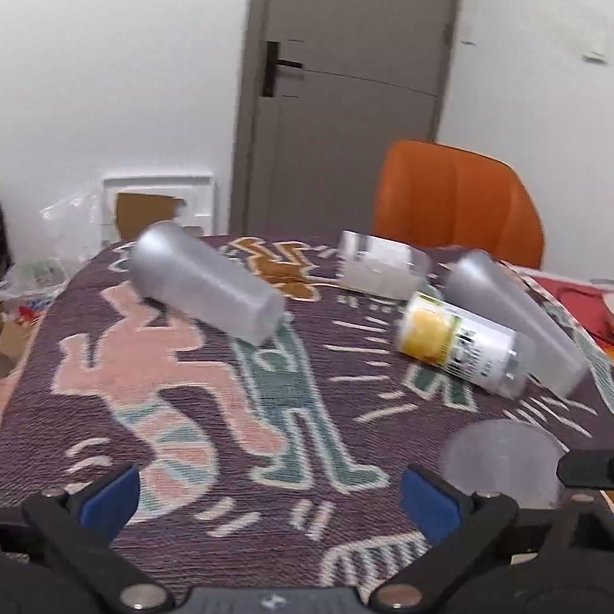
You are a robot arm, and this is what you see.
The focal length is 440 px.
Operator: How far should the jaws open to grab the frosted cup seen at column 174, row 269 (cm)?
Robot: Looks like 6.6 centimetres.
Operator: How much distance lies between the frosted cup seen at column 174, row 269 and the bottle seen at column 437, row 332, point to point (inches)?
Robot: About 9.9 inches, straight-line.
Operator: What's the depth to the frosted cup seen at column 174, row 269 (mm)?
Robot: Estimated at 401 millimetres.
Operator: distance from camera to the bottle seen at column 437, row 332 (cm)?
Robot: I'd say 37.4 centimetres.
